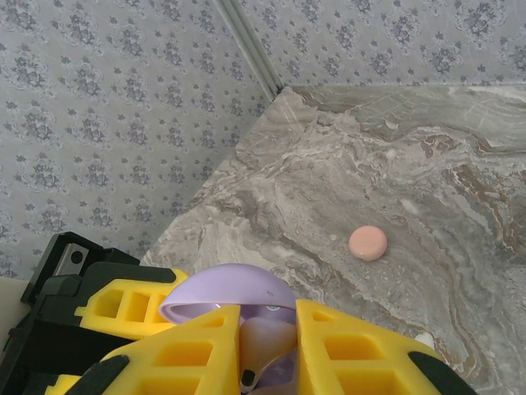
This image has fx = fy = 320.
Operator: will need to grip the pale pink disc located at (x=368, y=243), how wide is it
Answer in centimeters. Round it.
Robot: 5 centimeters
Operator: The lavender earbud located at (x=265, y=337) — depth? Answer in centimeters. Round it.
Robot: 9 centimeters
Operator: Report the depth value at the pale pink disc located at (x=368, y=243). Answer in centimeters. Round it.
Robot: 42 centimeters
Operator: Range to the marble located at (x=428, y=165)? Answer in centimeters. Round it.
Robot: 47 centimeters
